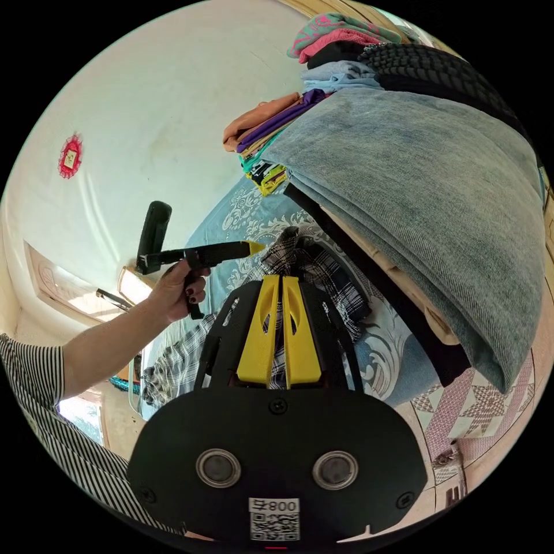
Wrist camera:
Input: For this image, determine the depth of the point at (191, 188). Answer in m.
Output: 0.730 m.
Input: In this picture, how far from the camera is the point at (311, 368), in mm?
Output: 63 mm.
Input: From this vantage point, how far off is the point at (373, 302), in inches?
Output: 6.9 in.
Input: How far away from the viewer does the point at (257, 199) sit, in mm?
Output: 507 mm.
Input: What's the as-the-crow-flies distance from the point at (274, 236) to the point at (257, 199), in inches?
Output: 9.3 in.
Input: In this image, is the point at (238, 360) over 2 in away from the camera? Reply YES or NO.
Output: YES.
